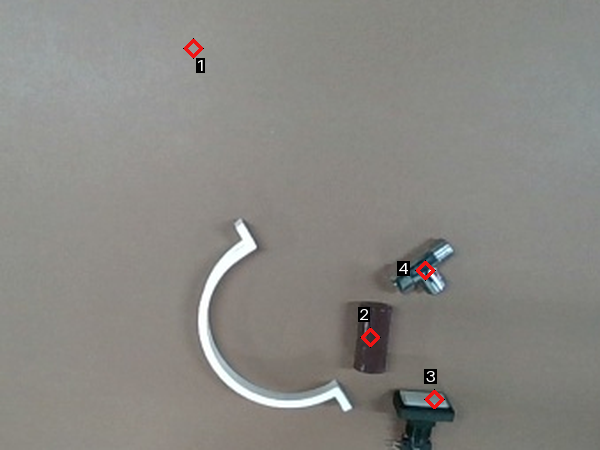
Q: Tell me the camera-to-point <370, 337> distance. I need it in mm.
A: 616
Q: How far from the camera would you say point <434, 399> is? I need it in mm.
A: 628
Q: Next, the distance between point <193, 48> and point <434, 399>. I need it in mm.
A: 380
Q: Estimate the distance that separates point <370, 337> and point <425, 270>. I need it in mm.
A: 77
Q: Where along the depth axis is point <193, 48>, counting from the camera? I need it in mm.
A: 607
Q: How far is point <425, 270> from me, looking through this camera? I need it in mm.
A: 619
